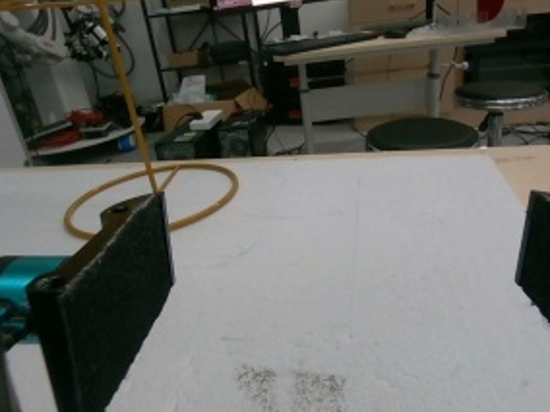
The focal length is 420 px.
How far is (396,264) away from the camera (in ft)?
0.87

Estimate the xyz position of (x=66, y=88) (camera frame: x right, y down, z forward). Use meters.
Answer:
(-1.329, -0.759, 2.752)

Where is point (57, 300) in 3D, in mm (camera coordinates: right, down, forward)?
(-30, 13, 60)

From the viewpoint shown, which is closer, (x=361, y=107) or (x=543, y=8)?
(x=361, y=107)

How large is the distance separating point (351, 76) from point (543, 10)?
1055 mm

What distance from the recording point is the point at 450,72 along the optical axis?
219.0cm

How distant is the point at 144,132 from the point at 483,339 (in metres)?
3.23

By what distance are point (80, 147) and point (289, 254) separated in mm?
2630

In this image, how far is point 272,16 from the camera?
299.6cm

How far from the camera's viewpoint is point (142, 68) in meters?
3.25

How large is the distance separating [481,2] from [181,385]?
5.130ft

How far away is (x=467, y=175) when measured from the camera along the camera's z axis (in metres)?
0.37

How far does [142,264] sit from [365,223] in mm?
248

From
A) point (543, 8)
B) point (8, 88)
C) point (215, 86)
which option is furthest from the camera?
point (215, 86)

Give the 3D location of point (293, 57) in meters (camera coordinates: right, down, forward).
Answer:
(0.062, -0.493, 1.378)

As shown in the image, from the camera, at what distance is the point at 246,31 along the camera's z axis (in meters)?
2.86

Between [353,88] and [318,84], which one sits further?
[318,84]

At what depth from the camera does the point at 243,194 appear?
0.39 meters

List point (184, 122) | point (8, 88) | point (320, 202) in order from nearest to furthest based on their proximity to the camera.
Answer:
point (320, 202) → point (184, 122) → point (8, 88)

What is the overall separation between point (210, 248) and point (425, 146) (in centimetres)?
91.3

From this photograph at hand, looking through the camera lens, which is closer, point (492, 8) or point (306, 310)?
point (306, 310)

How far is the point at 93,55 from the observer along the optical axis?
275.5cm

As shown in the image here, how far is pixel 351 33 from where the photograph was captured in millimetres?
1598
